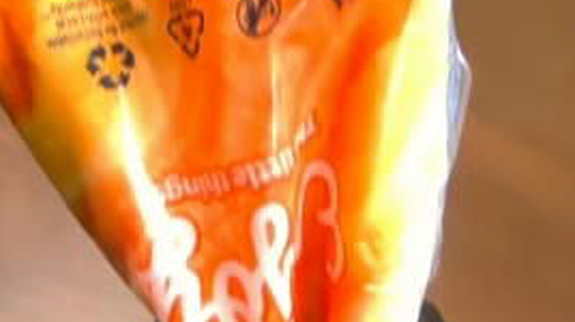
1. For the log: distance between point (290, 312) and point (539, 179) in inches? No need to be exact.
Just about 29 in.
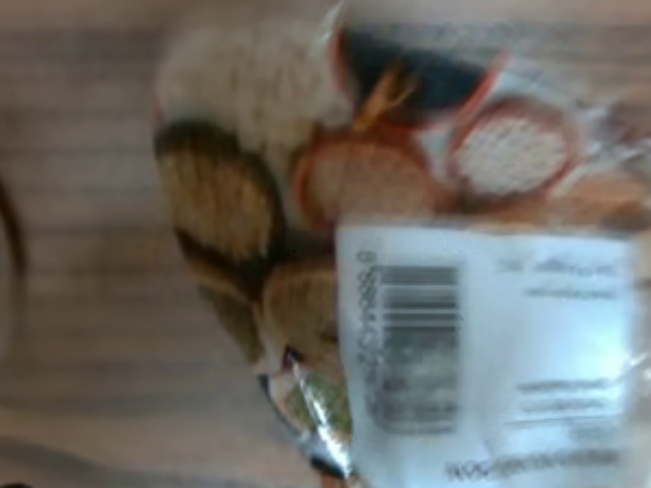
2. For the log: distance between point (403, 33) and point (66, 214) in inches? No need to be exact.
Just about 3 in.
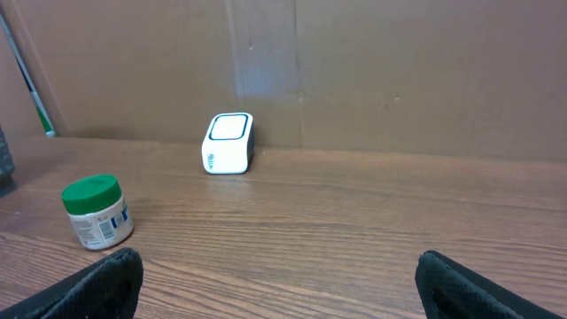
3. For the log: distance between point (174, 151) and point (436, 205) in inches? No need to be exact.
Just about 23 in.
